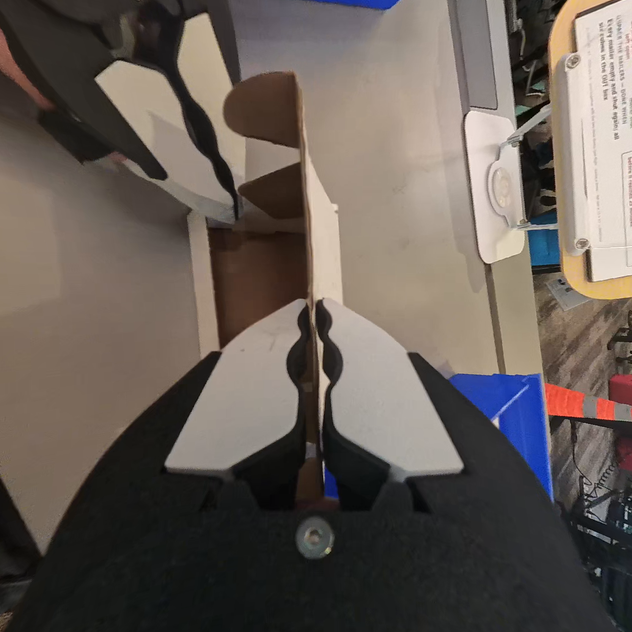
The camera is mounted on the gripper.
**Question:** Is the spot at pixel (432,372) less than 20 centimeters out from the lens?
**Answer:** yes

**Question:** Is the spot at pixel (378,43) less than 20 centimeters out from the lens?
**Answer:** no

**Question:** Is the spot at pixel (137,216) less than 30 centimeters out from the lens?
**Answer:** yes

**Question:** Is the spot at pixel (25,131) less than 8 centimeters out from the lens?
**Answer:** no

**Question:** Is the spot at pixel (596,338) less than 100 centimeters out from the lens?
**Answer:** no

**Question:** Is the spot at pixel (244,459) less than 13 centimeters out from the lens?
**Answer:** yes

